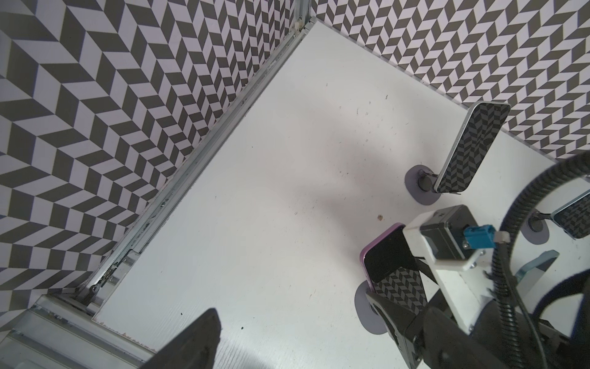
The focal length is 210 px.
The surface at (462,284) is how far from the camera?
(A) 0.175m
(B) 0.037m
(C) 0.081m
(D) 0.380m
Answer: (A) 0.175m
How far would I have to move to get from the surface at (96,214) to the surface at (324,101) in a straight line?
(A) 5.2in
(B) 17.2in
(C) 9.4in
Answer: (B) 17.2in
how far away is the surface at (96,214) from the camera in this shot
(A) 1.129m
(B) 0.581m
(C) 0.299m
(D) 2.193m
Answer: (C) 0.299m
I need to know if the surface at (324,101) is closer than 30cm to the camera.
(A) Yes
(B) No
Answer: (B) No
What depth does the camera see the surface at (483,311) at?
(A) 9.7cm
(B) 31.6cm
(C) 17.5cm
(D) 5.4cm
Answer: (C) 17.5cm
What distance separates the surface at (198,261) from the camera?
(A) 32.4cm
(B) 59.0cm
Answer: (A) 32.4cm
